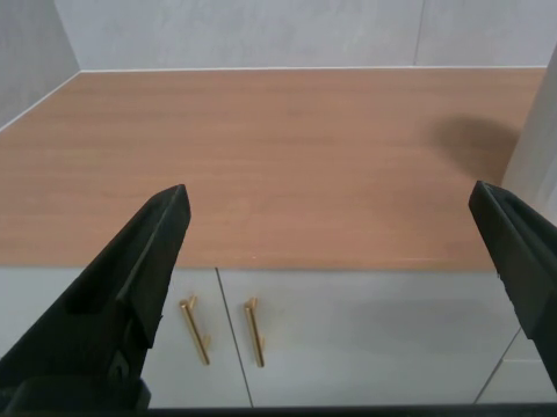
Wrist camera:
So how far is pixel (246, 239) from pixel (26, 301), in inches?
Around 13.0 inches, point to point.
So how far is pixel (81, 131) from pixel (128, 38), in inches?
Around 12.7 inches, point to point.
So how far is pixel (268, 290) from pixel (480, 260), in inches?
Around 9.9 inches, point to point.
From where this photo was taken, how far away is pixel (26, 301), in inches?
Looks like 21.0 inches.
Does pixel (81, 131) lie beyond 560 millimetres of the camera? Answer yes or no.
Yes.
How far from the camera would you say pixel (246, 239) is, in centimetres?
Roughly 44.8 centimetres.
